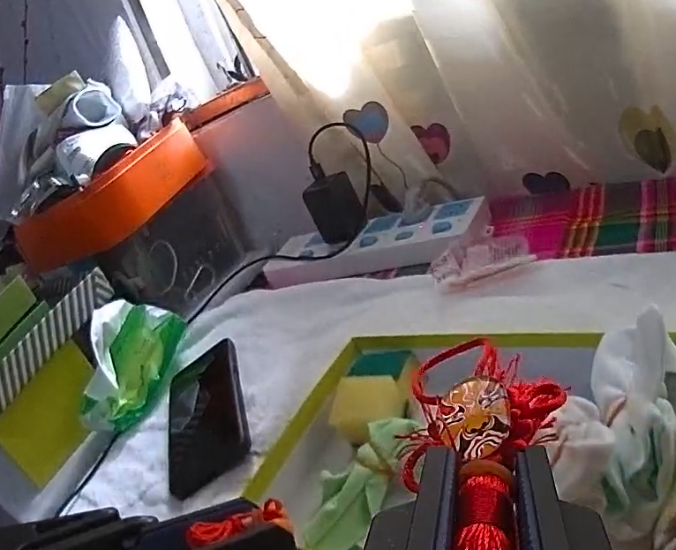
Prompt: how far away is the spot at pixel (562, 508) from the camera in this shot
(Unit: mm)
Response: The camera is 87 mm from the spot at pixel (562, 508).

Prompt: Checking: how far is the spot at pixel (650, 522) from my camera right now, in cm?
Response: 17 cm.

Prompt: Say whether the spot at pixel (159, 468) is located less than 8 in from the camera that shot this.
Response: No

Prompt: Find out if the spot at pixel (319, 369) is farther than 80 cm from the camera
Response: No

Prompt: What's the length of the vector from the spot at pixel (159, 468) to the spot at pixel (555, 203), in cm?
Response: Best guess: 43 cm.

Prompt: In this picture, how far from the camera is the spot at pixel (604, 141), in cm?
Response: It's 45 cm away.

